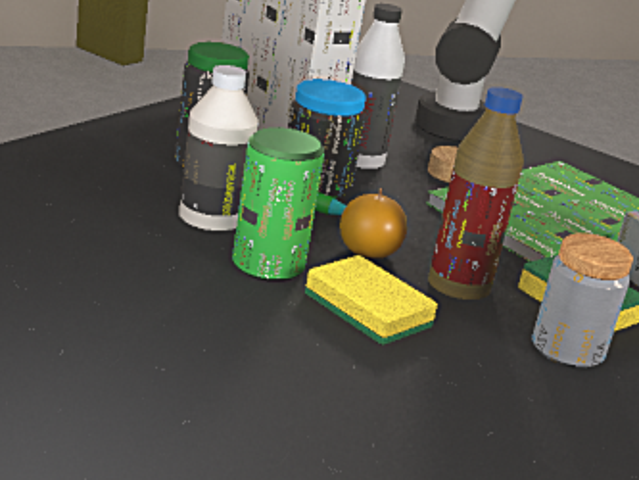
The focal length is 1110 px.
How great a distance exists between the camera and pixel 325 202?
3.649 ft

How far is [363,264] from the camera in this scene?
3.222 ft

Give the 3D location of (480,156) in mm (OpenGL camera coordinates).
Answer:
(137, 71, -950)

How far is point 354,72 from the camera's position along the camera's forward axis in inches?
48.00

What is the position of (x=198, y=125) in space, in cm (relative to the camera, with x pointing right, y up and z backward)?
(-11.1, 10.5, -101.3)

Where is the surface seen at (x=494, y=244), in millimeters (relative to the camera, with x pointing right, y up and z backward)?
(154, -4, -986)

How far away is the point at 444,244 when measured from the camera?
3.267 feet

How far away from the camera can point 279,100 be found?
123.5 cm

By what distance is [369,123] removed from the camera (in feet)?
4.029

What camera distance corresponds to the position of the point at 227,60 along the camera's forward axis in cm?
111.0

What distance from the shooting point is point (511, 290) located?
40.70 inches

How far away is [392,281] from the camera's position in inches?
37.83
